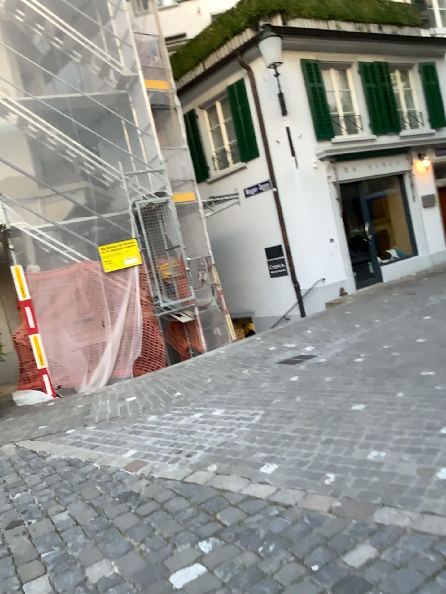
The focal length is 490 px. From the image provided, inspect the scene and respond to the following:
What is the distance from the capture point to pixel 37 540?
2877 mm

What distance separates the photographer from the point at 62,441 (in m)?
4.82

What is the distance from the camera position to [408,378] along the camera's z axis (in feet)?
14.2

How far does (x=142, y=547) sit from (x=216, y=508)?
1.56 feet

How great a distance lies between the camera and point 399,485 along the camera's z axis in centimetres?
262

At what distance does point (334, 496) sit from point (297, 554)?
0.50 metres

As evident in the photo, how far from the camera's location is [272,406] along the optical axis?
173 inches

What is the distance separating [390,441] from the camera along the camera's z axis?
3158 millimetres

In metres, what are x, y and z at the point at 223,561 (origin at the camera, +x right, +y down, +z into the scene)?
(0.01, 1.28, 2.32)

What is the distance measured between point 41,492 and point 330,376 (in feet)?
9.15

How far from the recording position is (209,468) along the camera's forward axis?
3.39 meters

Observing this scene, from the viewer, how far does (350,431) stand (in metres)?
3.45

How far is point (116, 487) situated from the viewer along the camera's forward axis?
11.3ft

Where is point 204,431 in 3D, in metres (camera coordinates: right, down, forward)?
(-0.15, 1.19, 4.15)

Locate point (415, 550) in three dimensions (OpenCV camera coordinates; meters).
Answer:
(0.82, 1.10, 2.09)
